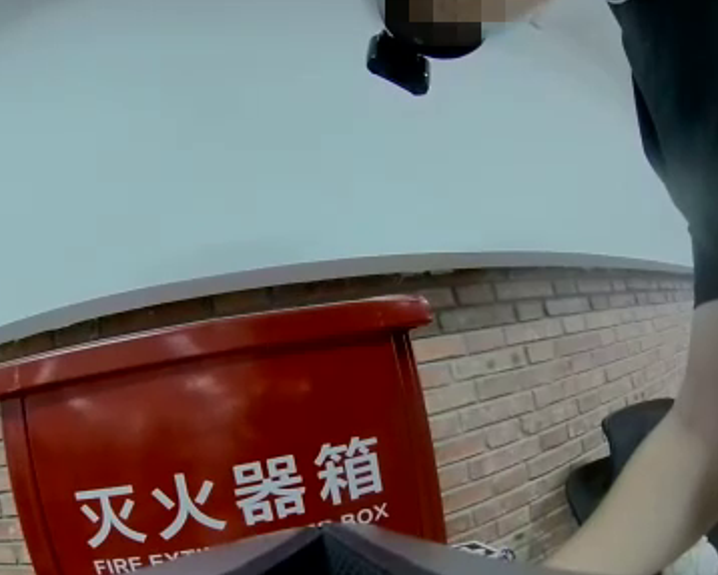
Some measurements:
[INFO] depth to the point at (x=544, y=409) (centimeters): 73
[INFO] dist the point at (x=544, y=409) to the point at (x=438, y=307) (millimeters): 427
